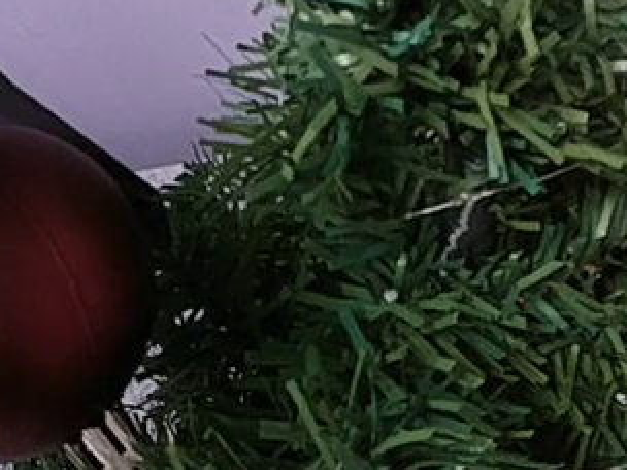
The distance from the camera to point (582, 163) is 4.6 inches.
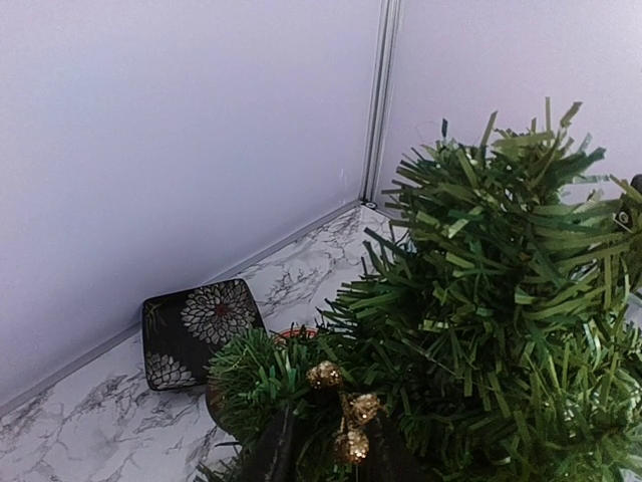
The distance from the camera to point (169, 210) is 19.8 inches.
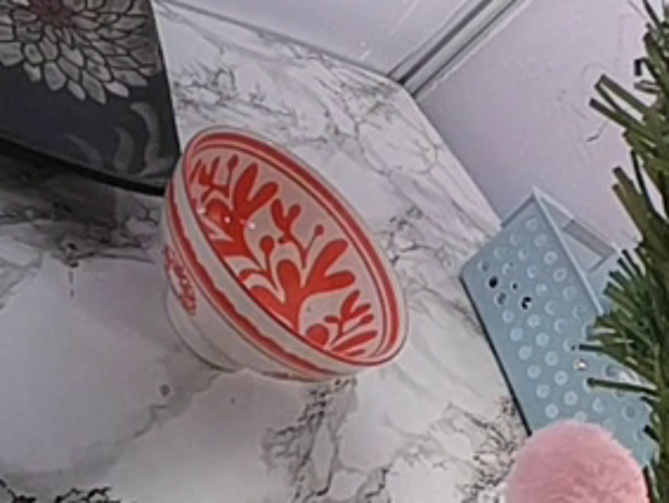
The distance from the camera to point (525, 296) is 20.9 inches.
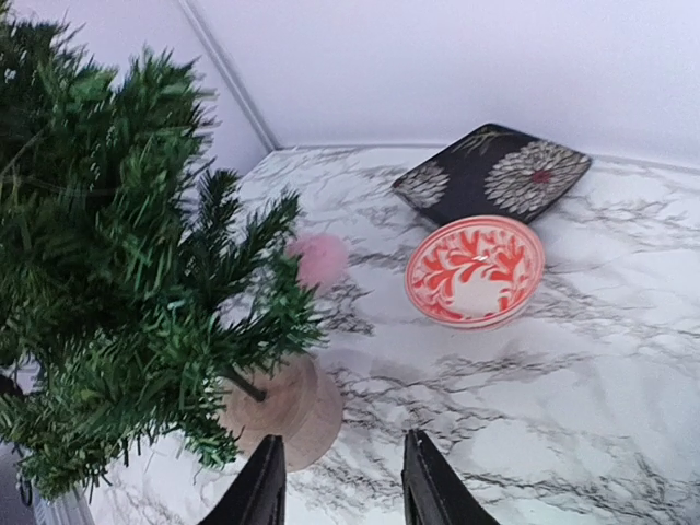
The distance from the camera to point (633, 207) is 12.3 inches.
